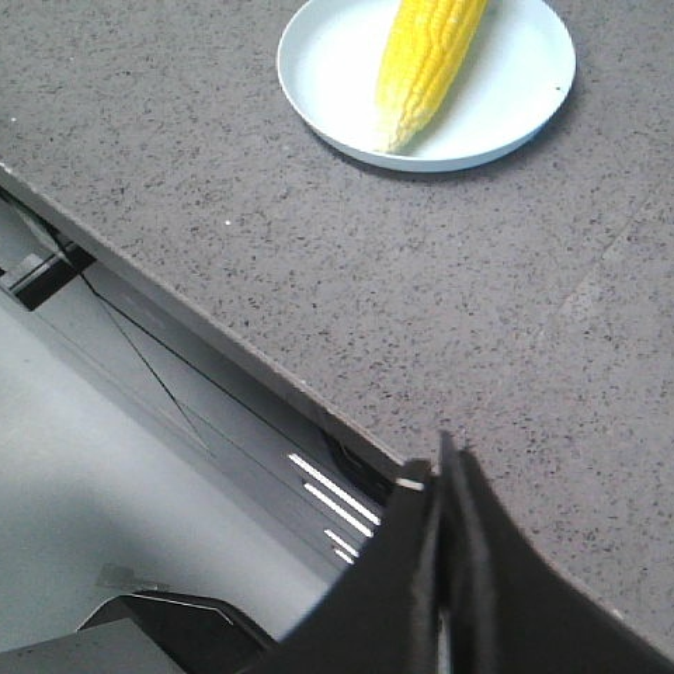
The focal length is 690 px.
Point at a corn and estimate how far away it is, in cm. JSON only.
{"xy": [424, 58], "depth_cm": 39.5}
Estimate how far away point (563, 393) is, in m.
0.33
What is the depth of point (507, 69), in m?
0.45
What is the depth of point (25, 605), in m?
1.07
